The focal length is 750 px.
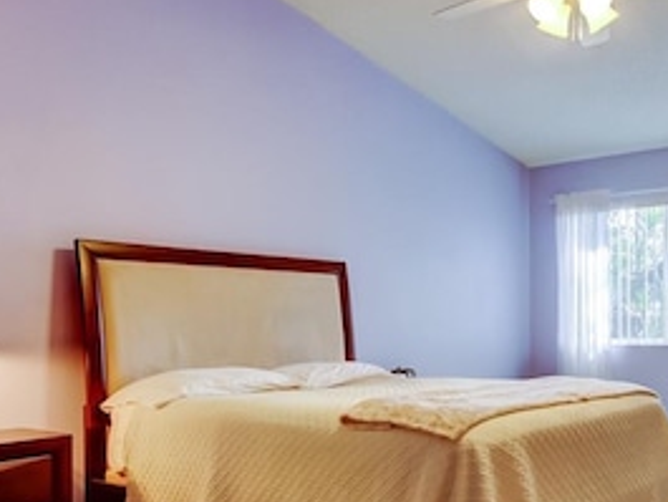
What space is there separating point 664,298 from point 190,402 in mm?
3724

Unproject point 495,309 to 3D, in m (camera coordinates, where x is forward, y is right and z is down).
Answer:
(5.94, 1.31, 0.47)

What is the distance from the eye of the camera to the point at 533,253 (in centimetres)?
632

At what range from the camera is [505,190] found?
6161 millimetres

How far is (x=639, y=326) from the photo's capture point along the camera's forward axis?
18.1 feet

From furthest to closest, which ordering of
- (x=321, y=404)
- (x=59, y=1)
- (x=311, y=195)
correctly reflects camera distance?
1. (x=311, y=195)
2. (x=59, y=1)
3. (x=321, y=404)

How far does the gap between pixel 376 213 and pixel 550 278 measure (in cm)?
190

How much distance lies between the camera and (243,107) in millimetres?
4543

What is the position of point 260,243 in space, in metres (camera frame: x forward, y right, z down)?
(4.56, -0.38, -0.03)

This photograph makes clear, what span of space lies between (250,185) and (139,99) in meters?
0.73

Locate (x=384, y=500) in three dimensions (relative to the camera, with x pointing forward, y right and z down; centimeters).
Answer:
(234, 16, 79)

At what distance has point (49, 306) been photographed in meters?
3.79

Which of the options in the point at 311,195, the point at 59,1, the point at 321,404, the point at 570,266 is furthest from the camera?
the point at 570,266

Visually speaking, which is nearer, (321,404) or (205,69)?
(321,404)

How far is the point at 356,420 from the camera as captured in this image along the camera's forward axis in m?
2.53

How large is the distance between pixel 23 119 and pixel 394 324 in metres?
2.47

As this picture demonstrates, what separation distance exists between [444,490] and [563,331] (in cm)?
411

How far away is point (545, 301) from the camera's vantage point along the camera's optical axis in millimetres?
6197

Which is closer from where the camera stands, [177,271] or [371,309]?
[177,271]

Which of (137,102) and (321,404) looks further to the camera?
(137,102)

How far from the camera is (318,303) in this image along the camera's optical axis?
4.60 metres

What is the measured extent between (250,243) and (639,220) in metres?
3.03

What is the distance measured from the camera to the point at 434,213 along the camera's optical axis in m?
5.53
